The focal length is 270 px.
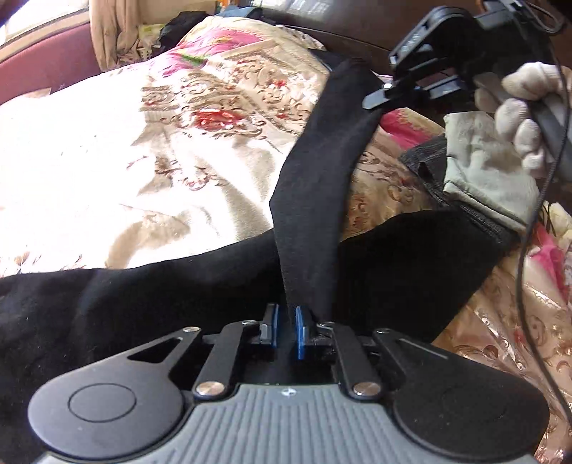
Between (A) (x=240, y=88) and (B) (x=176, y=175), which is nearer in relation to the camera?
(B) (x=176, y=175)

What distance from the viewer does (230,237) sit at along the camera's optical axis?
0.268 m

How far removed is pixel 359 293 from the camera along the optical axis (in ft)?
0.698

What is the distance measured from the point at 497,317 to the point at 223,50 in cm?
77.4

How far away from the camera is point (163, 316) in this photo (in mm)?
175

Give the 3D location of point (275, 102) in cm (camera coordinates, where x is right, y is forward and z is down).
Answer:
(-2.7, 48.9, -29.5)

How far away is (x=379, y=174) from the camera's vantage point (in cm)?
35.1

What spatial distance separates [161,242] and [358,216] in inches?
8.59

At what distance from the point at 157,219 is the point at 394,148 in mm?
389

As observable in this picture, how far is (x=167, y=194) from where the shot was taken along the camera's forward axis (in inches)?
11.73

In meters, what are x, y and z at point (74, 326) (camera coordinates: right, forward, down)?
(-0.170, 0.152, 0.064)

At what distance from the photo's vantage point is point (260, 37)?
556 millimetres

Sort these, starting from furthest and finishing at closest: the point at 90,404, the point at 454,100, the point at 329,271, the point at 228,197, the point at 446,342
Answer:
the point at 228,197
the point at 446,342
the point at 454,100
the point at 329,271
the point at 90,404

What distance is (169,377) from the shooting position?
61mm

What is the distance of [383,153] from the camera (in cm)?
39.9

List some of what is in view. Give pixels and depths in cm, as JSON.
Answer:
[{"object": "dark headboard", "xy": [340, 21], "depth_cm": 61.5}, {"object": "floral bedspread", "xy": [107, 142], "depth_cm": 35.3}]

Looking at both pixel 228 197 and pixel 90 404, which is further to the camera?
pixel 228 197

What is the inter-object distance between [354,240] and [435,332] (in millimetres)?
117
